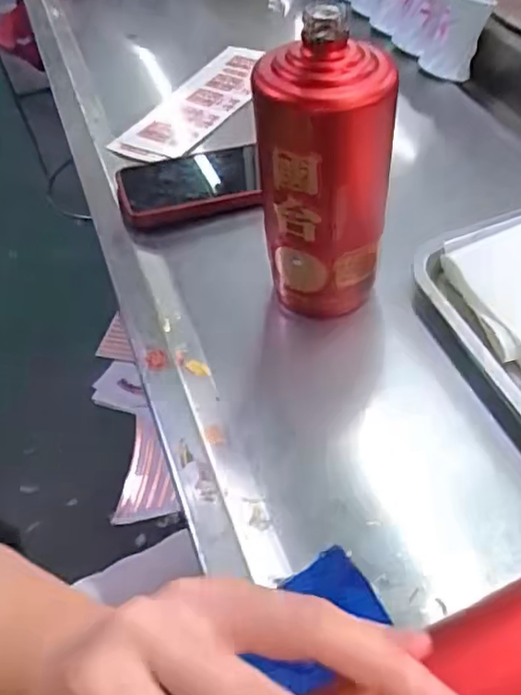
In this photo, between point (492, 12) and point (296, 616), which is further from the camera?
point (492, 12)

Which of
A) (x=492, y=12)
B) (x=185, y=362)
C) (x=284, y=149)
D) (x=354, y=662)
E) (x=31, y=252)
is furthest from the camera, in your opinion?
(x=31, y=252)

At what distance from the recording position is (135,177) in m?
0.58

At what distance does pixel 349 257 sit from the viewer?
430 millimetres

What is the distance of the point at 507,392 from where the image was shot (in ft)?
1.25

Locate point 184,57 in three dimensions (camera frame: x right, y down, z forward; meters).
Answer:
(-0.101, -0.390, 0.872)

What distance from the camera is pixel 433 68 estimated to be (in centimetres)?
74.0

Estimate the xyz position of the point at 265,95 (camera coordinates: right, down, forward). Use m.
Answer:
(0.003, -0.141, 0.360)

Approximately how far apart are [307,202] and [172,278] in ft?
0.51

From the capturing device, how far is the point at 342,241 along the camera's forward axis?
1.301 feet

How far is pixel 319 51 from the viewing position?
35.1 cm

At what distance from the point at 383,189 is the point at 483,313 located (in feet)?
0.39

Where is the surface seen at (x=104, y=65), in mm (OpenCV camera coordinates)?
(-226, -411, 955)

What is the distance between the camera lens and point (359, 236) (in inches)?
15.99

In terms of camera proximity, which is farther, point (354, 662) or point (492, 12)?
point (492, 12)

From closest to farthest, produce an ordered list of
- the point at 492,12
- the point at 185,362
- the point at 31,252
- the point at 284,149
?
the point at 284,149
the point at 185,362
the point at 492,12
the point at 31,252

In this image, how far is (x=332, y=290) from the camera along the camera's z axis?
0.45 meters

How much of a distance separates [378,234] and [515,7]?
49.7cm

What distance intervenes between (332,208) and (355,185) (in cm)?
2.0

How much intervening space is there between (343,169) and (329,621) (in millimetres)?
254

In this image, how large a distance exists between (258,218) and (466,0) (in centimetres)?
38.9

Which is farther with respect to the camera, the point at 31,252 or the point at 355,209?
the point at 31,252

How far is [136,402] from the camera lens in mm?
749
